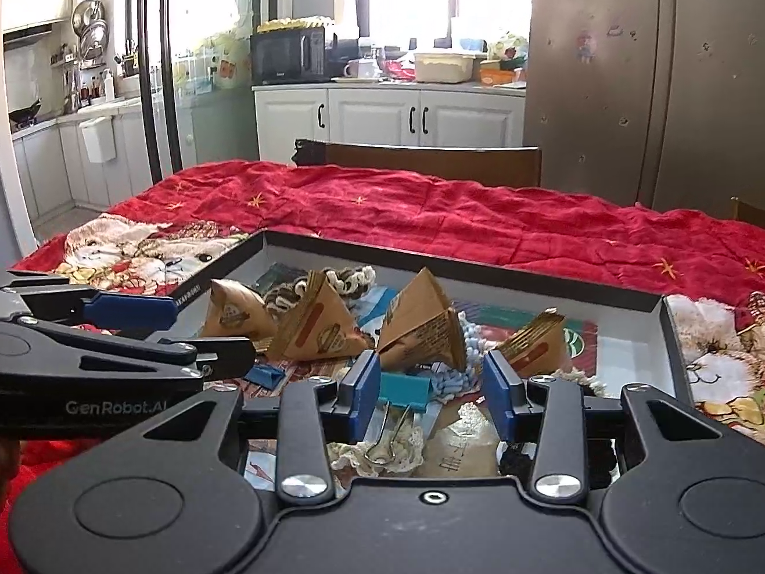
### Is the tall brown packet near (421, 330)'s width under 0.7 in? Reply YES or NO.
NO.

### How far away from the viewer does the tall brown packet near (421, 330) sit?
The tall brown packet near (421, 330) sits about 21.7 cm away.

